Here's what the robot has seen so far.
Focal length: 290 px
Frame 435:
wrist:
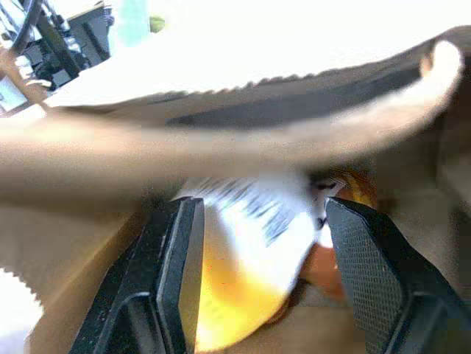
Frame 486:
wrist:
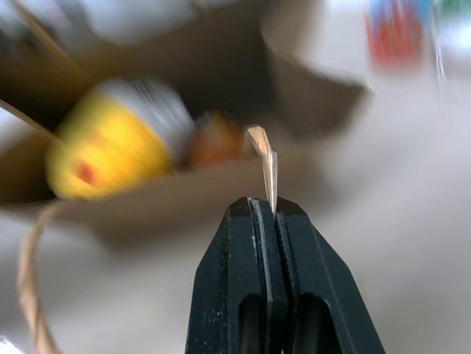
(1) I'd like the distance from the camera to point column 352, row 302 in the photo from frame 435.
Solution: It's roughly 8.4 cm from the lens.
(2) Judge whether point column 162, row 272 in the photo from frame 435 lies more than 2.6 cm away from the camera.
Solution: Yes
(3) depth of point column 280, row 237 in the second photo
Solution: 6.7 cm, roughly.
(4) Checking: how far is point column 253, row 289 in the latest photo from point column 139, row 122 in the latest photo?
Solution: Looks like 15.6 cm.
